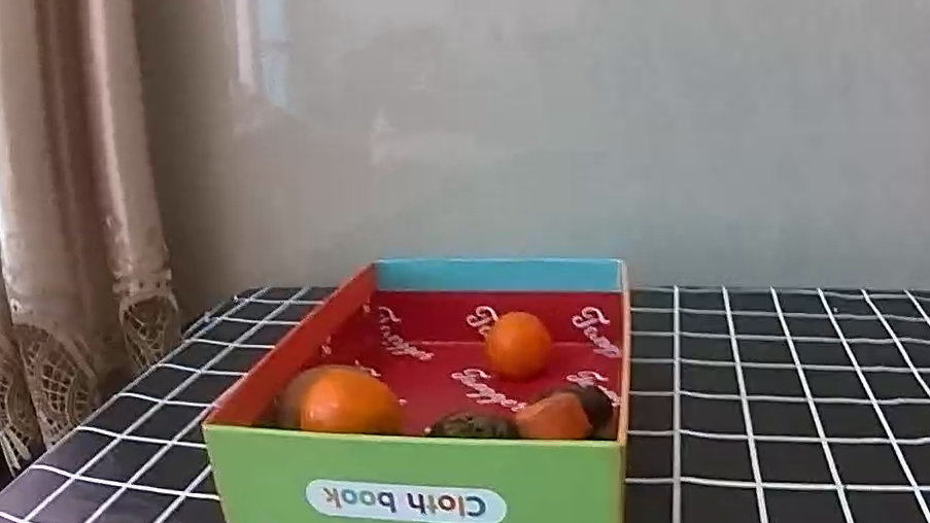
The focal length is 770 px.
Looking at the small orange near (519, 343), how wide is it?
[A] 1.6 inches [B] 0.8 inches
A
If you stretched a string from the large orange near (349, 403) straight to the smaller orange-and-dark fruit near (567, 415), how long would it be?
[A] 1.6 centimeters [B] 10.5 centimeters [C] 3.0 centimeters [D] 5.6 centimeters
B
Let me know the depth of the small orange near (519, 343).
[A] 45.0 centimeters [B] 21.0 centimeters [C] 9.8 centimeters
A
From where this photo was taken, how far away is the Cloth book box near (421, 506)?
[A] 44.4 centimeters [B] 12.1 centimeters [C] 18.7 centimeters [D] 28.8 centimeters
D
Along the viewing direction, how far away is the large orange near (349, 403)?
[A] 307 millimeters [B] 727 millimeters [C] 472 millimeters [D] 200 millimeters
A
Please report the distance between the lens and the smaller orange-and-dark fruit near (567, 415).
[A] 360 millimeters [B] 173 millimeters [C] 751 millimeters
A
